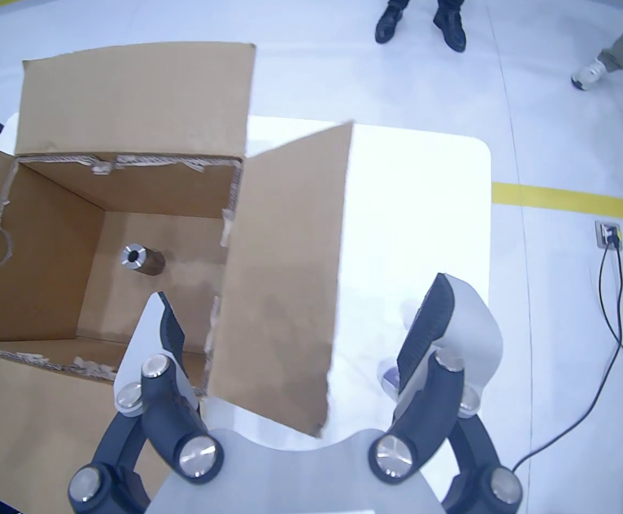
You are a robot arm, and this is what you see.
Depth check: which is nearer the camera, the spot at pixel (481, 126) or the spot at pixel (69, 412)?
[1] the spot at pixel (69, 412) [2] the spot at pixel (481, 126)
[1]
I'd like to know the distance between the spot at pixel (41, 247) and the spot at pixel (416, 9).
[1] 3.15 meters [2] 5.08 meters [3] 1.22 meters [4] 1.96 meters
[4]
The spot at pixel (416, 9) — depth?
[1] 8.26 meters [2] 2.51 meters [3] 1.38 meters [4] 4.55 meters
[3]
Give the depth of the spot at pixel (483, 348) relative to the camera.
[1] 0.04 meters [2] 0.08 meters
[2]
From the camera, how far is the spot at pixel (44, 236)?
[1] 0.14 meters [2] 0.22 meters [3] 0.34 meters [4] 0.54 meters
[3]
Please report the distance between the lens and the spot at pixel (492, 461).
[1] 0.03 meters [2] 0.07 meters
[2]
Compute the norm of the vector from the spot at pixel (483, 348) to the spot at pixel (492, 461).
[1] 0.06 meters [2] 0.25 meters [3] 0.03 meters [4] 0.12 meters
[3]
